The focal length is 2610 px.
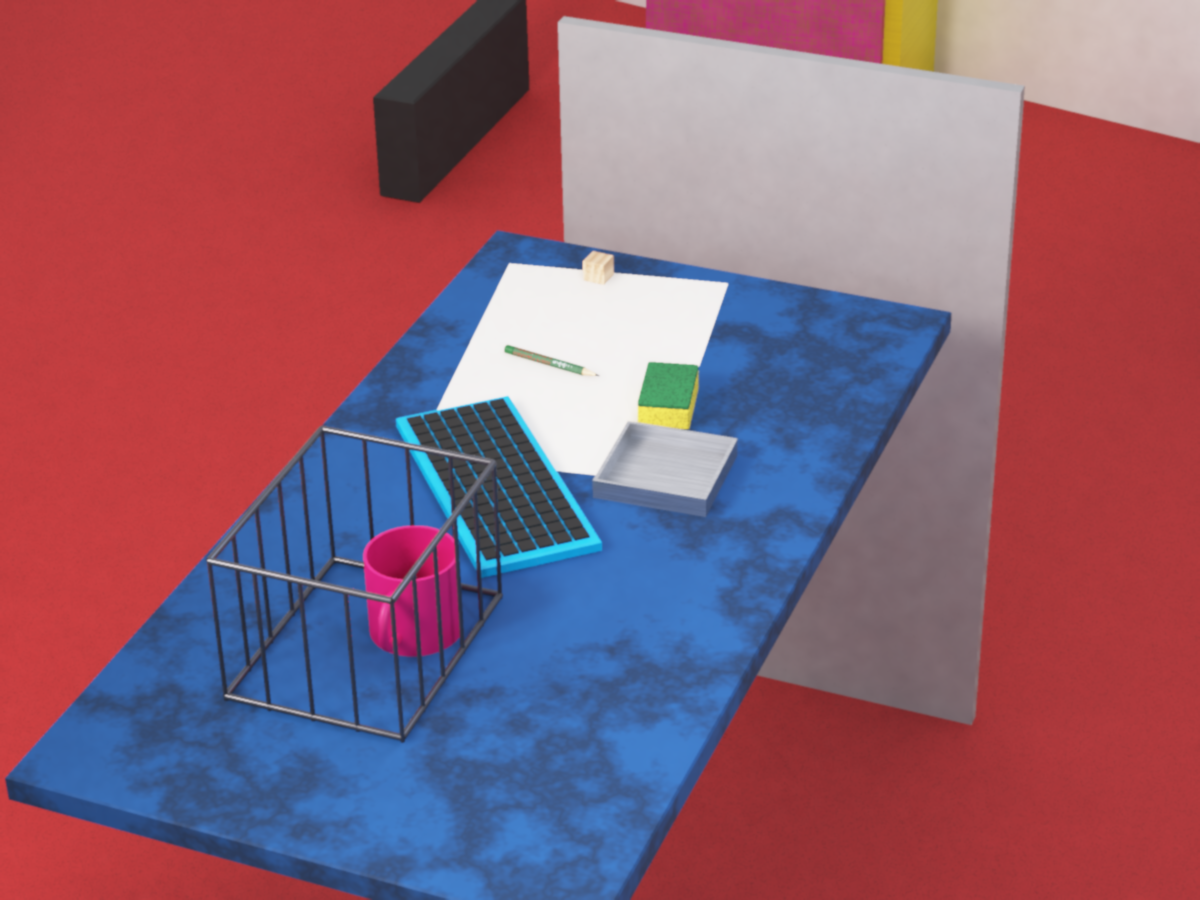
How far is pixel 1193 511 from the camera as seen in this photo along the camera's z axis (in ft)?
13.42

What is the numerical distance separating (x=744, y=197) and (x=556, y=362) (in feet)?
1.69

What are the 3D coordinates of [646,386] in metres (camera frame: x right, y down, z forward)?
(0.051, -0.070, 2.859)

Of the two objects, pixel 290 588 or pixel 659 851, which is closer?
pixel 290 588

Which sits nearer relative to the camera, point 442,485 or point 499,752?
point 499,752

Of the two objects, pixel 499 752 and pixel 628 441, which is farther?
pixel 628 441

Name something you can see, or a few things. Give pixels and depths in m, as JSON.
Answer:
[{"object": "keyboard", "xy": [523, 485], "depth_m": 2.729}, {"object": "tray", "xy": [665, 468], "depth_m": 2.776}]

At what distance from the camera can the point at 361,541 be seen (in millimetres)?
2679

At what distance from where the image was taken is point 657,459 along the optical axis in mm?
2791

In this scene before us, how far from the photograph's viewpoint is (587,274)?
3.11 m

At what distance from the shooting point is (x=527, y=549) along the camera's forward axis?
103.66 inches

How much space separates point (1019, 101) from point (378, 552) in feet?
3.50

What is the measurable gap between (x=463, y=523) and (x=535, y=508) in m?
0.08

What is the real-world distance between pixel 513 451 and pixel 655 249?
0.73 metres

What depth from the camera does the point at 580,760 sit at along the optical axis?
7.821 feet

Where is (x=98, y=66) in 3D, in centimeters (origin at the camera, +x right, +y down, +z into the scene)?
(-106.5, -81.5, 553.7)

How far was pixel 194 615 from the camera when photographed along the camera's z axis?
2.58 metres

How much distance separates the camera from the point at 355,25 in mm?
5690
